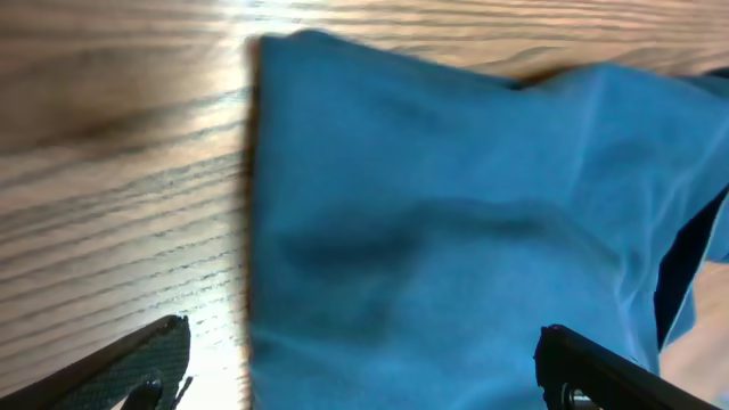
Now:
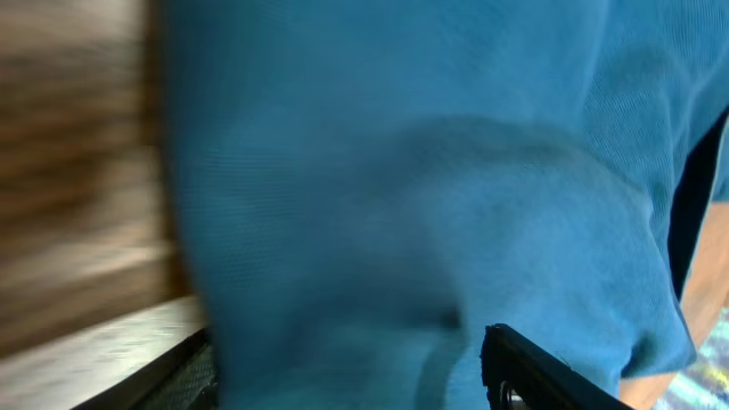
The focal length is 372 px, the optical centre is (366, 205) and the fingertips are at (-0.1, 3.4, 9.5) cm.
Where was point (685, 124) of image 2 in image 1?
[665, 209]
